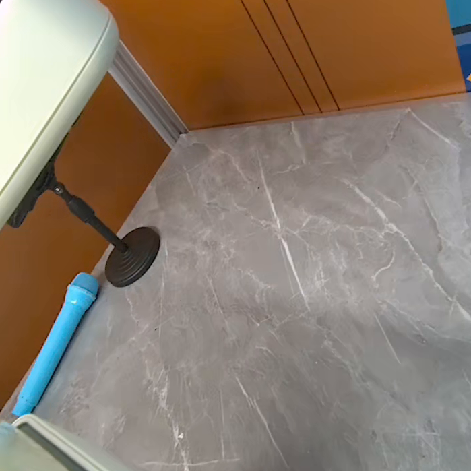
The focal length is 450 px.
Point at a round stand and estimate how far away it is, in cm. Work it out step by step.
Position in the image: (129, 262)
Edges: (110, 283), (153, 230)
Size in the image = sqrt((153 - 110)^2 + (283 - 230)^2) = 68 px
Physical size: about 11.4 cm
Depth = focal length * physical size / size in the image = 450 * 11.4 / 68 = 75.4 cm
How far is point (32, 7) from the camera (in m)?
0.275
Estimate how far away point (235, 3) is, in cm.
68.8
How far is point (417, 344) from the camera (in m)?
0.447
